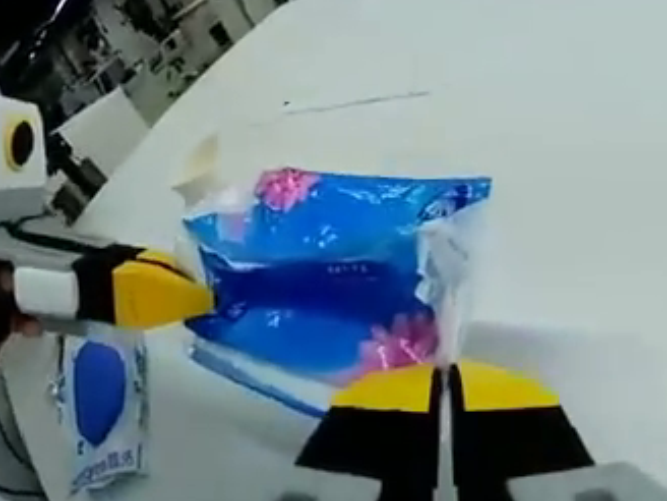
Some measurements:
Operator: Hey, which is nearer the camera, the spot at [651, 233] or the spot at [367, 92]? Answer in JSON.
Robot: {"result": "spot at [651, 233]"}
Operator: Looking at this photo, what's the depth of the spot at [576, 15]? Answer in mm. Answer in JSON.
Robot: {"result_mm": 359}
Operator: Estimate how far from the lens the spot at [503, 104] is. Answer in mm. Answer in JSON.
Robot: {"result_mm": 332}
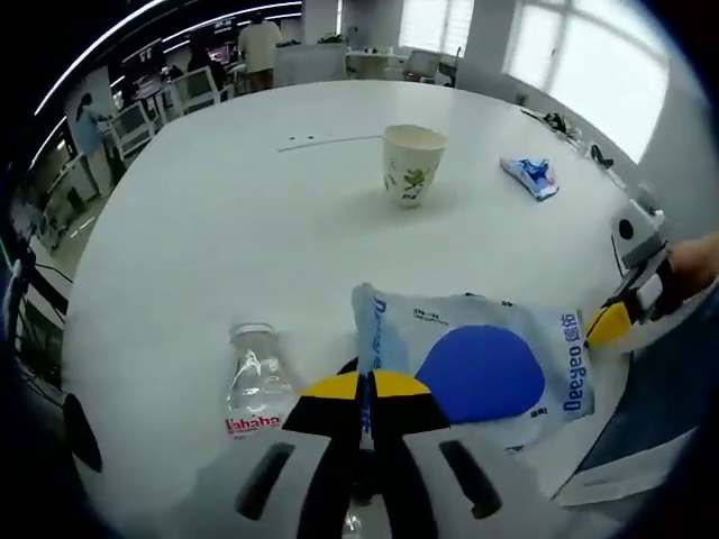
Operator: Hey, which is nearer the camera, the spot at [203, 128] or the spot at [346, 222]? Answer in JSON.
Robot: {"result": "spot at [346, 222]"}
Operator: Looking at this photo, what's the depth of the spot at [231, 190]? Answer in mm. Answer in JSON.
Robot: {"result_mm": 275}
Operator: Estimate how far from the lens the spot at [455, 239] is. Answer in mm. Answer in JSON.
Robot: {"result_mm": 247}
